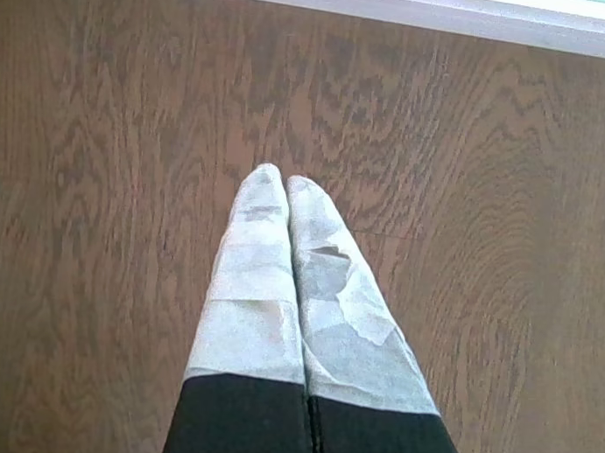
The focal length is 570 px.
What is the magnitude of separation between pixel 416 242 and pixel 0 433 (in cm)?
45.9

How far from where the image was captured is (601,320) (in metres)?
0.63

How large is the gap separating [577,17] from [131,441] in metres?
0.58

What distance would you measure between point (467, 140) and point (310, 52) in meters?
0.18

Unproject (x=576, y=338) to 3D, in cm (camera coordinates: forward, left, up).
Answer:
(62.6, -28.2, -11.6)

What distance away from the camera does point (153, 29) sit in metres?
0.55

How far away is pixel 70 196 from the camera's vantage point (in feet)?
1.76

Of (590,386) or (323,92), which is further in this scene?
(590,386)

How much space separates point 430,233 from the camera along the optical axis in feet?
1.94

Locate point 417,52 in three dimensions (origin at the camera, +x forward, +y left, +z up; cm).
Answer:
(58.3, -11.3, 17.6)

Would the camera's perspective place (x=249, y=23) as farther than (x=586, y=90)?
No

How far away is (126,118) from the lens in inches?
21.38

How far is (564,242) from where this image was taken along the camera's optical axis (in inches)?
24.34

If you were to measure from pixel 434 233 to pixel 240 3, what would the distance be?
0.30 m

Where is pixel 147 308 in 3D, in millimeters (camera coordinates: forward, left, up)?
(550, 156, -82)

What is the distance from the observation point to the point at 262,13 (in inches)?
22.03

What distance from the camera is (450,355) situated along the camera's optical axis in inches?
23.72

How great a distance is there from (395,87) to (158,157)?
0.812 ft

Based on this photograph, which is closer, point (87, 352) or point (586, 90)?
point (87, 352)

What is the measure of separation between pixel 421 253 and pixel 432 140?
0.12 meters

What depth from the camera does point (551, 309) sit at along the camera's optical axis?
620 millimetres
